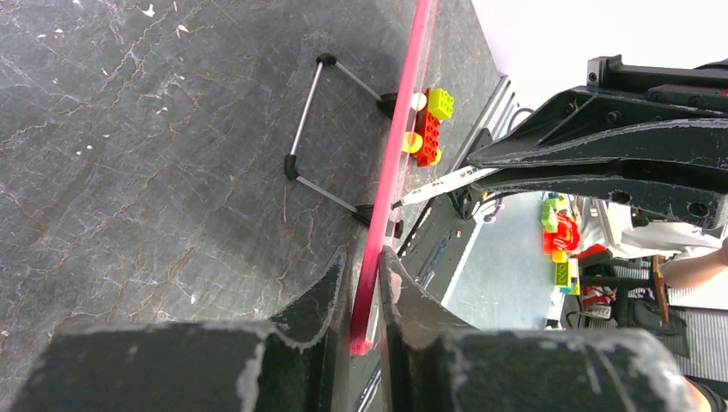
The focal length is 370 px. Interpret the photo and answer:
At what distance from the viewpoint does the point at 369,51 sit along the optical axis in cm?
47.7

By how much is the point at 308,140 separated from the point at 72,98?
0.198 metres

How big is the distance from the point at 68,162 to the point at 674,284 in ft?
13.129

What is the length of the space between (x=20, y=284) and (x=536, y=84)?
89.3cm

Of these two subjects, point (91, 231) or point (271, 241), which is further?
point (271, 241)

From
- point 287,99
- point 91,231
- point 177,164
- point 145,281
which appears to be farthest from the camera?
point 287,99

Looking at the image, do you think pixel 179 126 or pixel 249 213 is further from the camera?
pixel 249 213

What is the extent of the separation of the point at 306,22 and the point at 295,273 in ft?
0.880

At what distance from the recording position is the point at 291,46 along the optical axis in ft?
1.260

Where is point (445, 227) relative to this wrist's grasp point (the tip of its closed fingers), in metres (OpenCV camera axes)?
(0.118, 0.012, 0.427)

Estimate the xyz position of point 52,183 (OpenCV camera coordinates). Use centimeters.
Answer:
(-20.3, -1.5, 23.5)

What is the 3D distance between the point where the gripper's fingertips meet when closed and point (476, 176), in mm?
111

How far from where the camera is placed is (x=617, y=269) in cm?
365.9

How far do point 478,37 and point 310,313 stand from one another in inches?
30.72

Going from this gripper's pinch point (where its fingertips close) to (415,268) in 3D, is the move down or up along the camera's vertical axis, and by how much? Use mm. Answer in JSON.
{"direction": "down", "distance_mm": 66}

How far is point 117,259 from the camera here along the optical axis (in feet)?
0.843

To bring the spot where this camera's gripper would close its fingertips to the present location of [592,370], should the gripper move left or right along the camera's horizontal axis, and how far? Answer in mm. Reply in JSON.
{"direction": "right", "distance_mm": 22}

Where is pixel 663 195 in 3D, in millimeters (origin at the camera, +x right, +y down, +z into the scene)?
(149, -6, 187)

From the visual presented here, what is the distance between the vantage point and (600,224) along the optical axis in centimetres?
139.5

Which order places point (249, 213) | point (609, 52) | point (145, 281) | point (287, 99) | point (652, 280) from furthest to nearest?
point (652, 280), point (609, 52), point (287, 99), point (249, 213), point (145, 281)

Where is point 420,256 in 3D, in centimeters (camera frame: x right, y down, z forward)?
(7.1, 6.9, 52.3)

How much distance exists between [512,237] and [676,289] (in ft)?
11.697

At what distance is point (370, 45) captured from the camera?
480mm

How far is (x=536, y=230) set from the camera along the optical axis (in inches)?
34.48

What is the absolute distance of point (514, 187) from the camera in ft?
0.736

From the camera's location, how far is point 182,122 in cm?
29.7
